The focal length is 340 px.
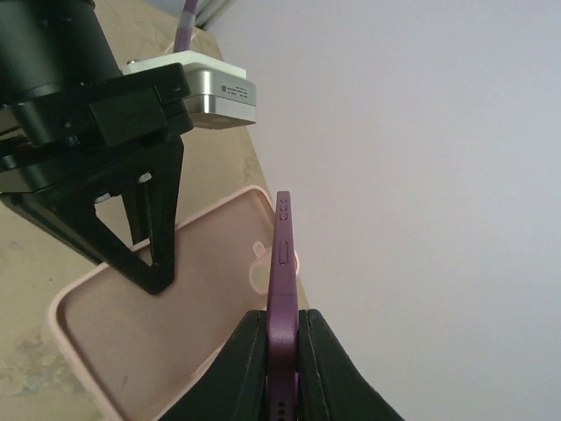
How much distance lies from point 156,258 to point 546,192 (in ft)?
1.534

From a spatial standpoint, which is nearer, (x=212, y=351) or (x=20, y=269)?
(x=212, y=351)

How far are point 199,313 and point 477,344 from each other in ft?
1.485

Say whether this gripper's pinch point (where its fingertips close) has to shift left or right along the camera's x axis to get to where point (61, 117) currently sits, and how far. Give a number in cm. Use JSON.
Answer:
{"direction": "left", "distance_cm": 6.8}

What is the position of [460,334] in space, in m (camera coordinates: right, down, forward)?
(0.260, 0.182, 0.491)

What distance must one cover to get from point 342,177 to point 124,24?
0.425 m

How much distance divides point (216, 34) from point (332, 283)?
56.2 centimetres

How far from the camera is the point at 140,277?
0.542ft

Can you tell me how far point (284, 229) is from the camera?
139mm

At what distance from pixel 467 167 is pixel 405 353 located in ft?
0.991

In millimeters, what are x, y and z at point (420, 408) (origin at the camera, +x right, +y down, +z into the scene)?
(219, 313, 532)

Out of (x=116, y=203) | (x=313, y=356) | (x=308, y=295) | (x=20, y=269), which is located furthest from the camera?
(x=308, y=295)

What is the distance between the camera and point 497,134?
448 millimetres

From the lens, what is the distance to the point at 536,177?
0.428 metres

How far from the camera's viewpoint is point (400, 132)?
521 mm

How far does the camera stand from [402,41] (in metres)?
0.509

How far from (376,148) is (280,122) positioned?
0.196 meters

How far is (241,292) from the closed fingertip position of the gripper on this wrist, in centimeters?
12.4

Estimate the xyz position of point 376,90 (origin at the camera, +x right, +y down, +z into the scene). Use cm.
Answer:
(15.0, -18.5, 53.8)

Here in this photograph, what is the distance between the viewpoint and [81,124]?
110 mm

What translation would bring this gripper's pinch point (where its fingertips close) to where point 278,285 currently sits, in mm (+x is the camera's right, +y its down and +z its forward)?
(-1, -12, 1)

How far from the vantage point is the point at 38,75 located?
0.118 metres

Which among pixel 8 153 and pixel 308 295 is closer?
pixel 8 153

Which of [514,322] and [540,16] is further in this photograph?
[514,322]

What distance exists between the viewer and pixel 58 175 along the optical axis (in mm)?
122

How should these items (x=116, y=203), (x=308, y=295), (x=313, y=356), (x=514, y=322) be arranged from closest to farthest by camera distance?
1. (x=313, y=356)
2. (x=116, y=203)
3. (x=514, y=322)
4. (x=308, y=295)

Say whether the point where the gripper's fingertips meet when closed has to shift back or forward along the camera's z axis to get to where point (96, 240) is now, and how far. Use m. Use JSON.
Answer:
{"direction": "forward", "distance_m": 0.047}
